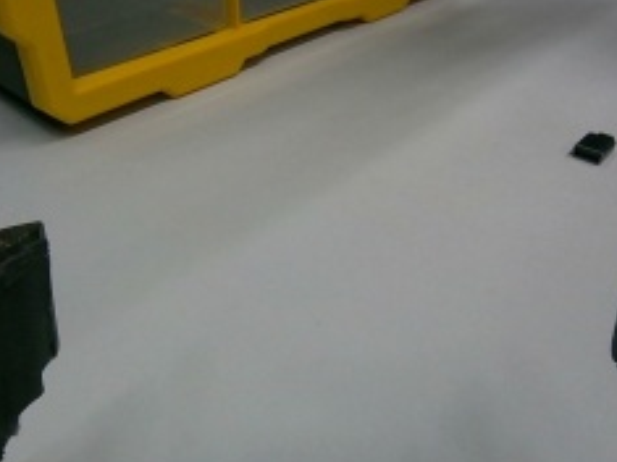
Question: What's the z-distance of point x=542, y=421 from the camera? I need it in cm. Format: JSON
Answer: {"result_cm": 16.7}

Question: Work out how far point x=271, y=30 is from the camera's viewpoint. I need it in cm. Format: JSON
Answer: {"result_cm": 37.2}

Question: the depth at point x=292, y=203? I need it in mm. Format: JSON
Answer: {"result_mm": 250}

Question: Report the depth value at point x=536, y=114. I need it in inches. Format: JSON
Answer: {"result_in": 12.9}

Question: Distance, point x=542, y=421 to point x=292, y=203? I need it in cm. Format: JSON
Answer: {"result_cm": 13.0}

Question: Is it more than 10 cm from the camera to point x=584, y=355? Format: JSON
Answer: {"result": true}

